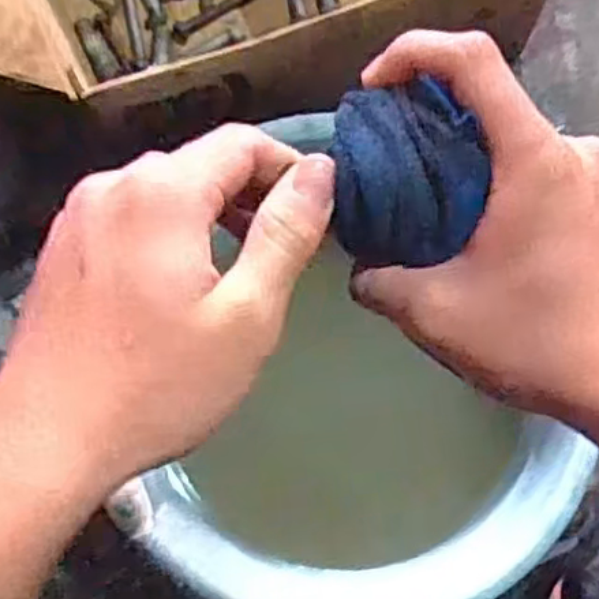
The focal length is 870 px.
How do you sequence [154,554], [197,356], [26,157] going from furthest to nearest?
[26,157] → [154,554] → [197,356]

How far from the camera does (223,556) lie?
64.8 centimetres

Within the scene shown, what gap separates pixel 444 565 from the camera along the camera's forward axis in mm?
638

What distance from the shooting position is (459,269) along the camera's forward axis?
0.282m

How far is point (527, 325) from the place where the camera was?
27.5cm

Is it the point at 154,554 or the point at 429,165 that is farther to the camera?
the point at 154,554

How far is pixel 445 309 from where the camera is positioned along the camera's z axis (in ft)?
0.930

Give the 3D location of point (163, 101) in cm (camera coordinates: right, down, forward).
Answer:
(-9.6, -14.2, 66.9)

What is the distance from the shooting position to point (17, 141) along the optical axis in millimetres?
927

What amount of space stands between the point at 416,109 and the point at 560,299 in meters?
0.077

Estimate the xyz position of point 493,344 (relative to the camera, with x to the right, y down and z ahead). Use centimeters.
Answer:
(6.3, 1.5, 27.9)

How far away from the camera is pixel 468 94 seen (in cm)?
27.8

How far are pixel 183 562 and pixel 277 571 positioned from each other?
0.250 ft

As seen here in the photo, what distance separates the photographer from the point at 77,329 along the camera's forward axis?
0.256m

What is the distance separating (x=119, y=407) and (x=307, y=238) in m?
0.076

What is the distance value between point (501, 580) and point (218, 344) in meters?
0.438

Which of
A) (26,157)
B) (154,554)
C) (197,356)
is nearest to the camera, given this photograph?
(197,356)

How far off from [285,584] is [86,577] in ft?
0.705

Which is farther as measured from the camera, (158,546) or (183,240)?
(158,546)

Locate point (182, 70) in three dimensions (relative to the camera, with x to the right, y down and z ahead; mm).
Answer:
(-81, -162, 662)

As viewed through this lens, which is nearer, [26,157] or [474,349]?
[474,349]

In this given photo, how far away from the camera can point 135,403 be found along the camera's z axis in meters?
0.250

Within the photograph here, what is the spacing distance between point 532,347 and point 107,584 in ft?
1.965
